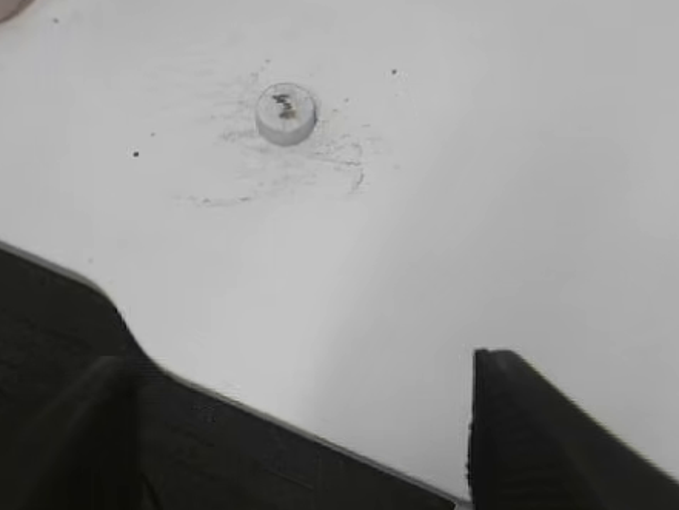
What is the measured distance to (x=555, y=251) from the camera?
0.361m

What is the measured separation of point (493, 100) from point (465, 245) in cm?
8.3

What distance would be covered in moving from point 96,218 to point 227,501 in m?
0.806

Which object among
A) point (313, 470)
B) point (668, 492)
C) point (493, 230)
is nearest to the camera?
point (668, 492)

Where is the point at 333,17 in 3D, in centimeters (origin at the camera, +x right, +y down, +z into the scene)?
(-0.3, -12.7, 40.6)

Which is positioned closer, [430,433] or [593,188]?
[430,433]

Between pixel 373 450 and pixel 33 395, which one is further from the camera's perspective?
pixel 33 395

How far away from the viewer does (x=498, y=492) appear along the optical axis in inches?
4.20

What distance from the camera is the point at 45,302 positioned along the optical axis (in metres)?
1.175

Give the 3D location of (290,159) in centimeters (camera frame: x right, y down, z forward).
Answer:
(-2.4, -4.7, 37.3)

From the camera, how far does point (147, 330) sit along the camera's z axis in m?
0.336

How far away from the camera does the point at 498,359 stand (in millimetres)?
113

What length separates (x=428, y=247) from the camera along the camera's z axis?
0.359 m

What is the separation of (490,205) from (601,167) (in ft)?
0.197

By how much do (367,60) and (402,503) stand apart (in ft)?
2.705

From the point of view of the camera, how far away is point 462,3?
0.412m

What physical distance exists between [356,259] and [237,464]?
0.808 metres

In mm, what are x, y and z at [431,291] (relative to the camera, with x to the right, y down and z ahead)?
(43, 17, 350)

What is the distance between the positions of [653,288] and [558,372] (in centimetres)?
6.3

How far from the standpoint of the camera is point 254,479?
1083 mm

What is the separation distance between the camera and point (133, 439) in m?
0.112

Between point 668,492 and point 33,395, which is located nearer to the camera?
point 668,492

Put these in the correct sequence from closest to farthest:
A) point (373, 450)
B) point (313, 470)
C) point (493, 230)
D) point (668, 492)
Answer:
point (668, 492)
point (373, 450)
point (493, 230)
point (313, 470)
